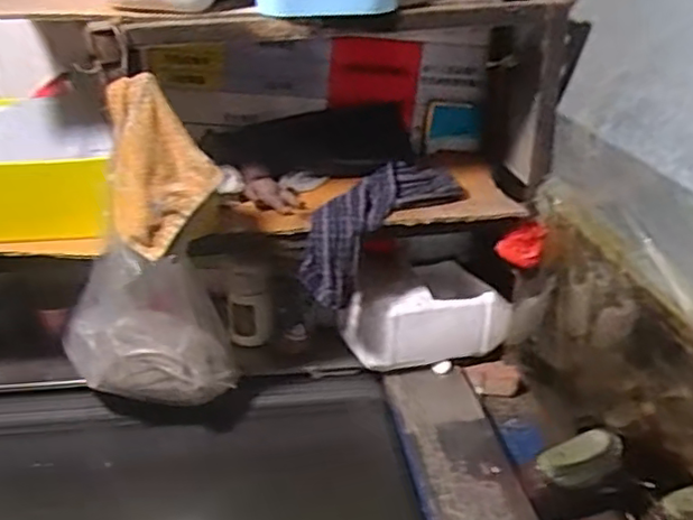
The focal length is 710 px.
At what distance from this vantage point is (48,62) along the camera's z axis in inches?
41.29

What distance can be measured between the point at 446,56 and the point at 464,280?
0.375m

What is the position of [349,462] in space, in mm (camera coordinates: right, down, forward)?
(4, 277, 971)

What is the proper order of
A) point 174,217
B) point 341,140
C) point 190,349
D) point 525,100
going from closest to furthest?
point 174,217
point 190,349
point 525,100
point 341,140

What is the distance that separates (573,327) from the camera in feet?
3.673

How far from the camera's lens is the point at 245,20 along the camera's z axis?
845 millimetres

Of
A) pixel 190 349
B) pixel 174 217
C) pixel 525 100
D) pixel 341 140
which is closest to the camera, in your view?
pixel 174 217

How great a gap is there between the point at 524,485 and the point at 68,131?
795 millimetres

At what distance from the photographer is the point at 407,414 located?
3.460ft

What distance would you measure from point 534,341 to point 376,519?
433 mm

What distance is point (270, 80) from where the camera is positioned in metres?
1.131

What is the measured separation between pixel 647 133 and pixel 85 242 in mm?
713

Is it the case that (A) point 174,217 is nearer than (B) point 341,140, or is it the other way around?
(A) point 174,217

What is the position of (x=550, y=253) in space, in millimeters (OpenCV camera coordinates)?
(293, -9, 1022)

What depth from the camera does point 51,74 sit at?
1067mm

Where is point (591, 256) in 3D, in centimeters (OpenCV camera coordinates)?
(31.7, -0.5, 91.7)

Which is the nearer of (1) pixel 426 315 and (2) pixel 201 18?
(2) pixel 201 18

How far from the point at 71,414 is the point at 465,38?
0.852 m

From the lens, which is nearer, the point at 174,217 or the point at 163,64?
the point at 174,217

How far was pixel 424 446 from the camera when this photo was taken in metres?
0.990

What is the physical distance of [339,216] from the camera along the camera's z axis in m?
1.018

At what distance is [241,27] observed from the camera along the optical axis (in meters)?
0.849

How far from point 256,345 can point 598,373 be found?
54.8cm
